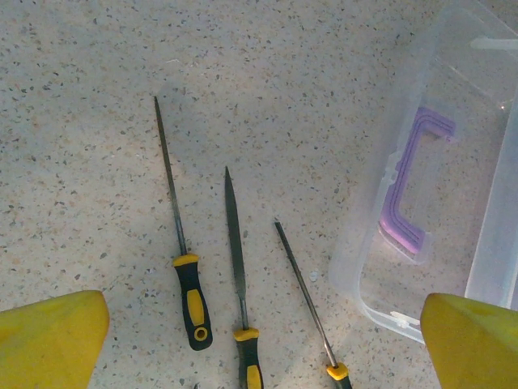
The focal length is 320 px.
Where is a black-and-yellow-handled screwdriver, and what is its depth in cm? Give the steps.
Pixel: (197, 319)
Edges: (154, 96), (202, 349)
Size in pixels = √((202 - 154)² + (349 - 96)²) = 258 px
True size ≈ 17.2 cm
Depth = focal length · true size / size in pixels = 320 · 17.2 / 258 = 21.3 cm
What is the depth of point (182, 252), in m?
0.21
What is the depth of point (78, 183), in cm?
19.9
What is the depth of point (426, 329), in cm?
9.1
